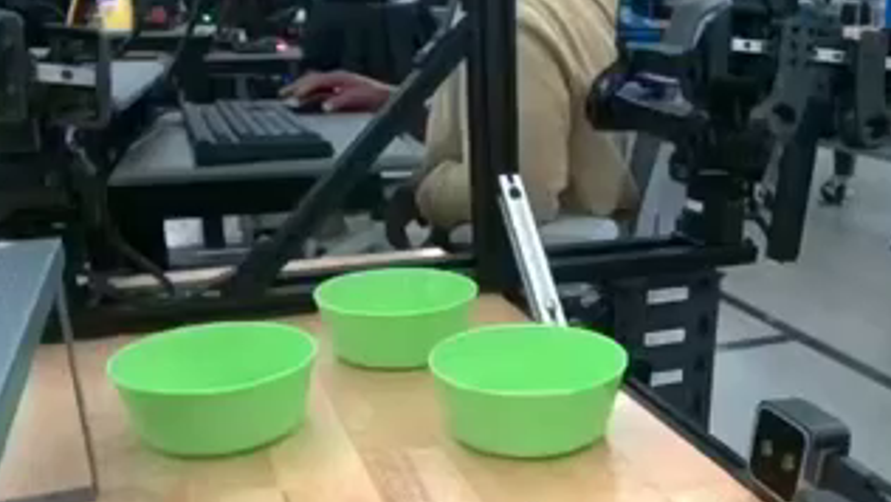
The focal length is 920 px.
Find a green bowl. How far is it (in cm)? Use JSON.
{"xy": [542, 356], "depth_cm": 59.7}
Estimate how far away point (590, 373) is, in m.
0.571
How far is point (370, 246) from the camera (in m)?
0.880
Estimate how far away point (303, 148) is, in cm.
110.8
